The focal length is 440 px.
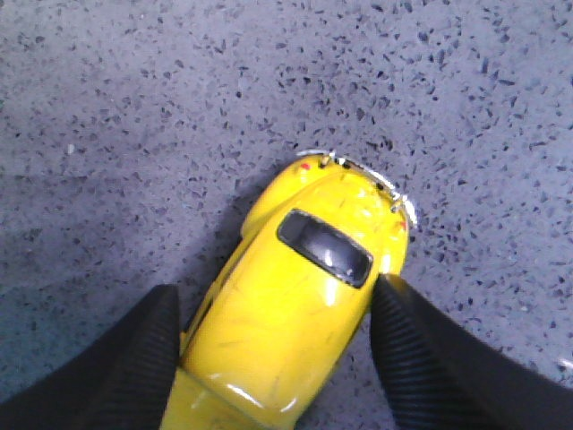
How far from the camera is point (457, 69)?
134mm

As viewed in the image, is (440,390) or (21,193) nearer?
(440,390)

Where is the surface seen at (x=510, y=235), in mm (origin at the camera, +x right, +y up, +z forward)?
(68, -12, 134)

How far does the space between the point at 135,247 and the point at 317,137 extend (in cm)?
7.5

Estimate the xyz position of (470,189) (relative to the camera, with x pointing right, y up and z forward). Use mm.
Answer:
(56, 2, 135)

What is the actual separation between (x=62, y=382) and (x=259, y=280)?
0.050 m

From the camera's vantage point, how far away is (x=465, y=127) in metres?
0.134

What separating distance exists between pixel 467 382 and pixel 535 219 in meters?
0.080

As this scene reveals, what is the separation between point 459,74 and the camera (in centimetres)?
13.4

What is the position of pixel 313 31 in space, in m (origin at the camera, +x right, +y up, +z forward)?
(0.008, 0.052, 0.140)

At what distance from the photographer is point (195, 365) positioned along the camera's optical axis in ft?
0.370

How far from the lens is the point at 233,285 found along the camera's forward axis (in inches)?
4.50

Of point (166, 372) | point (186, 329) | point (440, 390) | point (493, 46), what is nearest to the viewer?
point (440, 390)

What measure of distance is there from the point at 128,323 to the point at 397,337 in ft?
0.192

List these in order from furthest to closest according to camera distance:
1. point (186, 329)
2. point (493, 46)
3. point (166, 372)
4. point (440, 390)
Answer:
1. point (186, 329)
2. point (493, 46)
3. point (166, 372)
4. point (440, 390)

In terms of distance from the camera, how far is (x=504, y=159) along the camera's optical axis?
0.435 feet

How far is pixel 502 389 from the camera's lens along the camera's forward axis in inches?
2.68

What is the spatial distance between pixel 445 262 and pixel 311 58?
77 millimetres

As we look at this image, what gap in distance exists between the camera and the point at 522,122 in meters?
0.131

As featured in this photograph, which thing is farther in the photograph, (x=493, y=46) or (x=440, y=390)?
(x=493, y=46)

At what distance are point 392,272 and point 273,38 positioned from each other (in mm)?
83

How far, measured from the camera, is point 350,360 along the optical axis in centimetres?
14.5
